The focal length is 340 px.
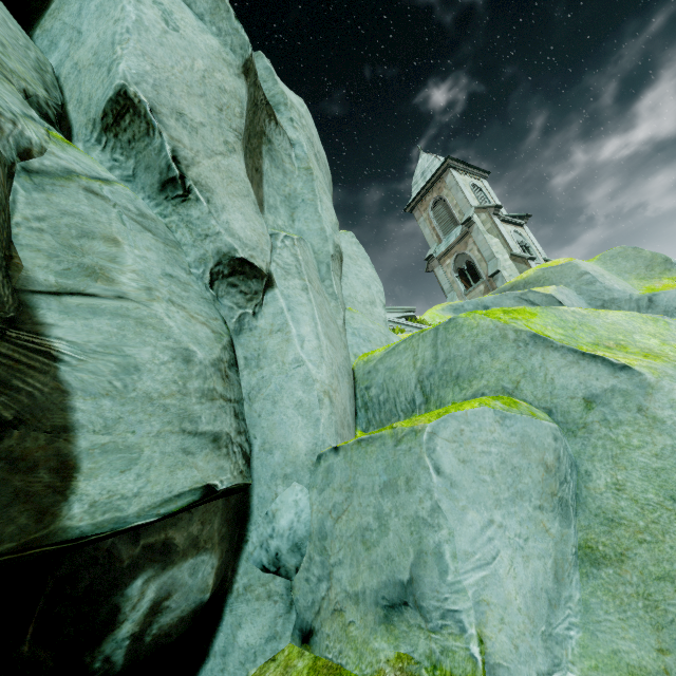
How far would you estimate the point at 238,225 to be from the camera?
2.36 metres

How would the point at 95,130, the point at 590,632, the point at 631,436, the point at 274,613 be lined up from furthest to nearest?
the point at 95,130
the point at 274,613
the point at 631,436
the point at 590,632

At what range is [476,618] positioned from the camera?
1371mm

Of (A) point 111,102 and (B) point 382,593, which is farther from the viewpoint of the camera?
(A) point 111,102

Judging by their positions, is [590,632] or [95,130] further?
[95,130]

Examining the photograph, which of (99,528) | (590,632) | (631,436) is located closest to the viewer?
(99,528)

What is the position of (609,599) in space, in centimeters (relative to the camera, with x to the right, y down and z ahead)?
(125, 120, 155)

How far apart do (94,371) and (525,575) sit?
2116mm

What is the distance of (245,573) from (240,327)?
1560mm

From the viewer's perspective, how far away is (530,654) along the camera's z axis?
137cm

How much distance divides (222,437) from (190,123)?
6.96 feet

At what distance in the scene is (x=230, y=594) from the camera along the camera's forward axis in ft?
6.84

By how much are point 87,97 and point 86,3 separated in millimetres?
851

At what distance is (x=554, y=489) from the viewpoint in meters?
1.74

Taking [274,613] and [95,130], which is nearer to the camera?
[274,613]

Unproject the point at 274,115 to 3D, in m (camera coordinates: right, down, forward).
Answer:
(-0.73, -2.53, 3.84)

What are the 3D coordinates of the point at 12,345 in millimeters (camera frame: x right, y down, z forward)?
(-1247, 30, 1293)

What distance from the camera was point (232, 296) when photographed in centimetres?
236

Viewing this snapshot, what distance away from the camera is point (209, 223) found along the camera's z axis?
2.22m

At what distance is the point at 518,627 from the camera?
140 centimetres

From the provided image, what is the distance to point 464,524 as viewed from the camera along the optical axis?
1569 millimetres

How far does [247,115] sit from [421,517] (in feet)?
12.2

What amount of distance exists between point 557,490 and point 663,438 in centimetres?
61
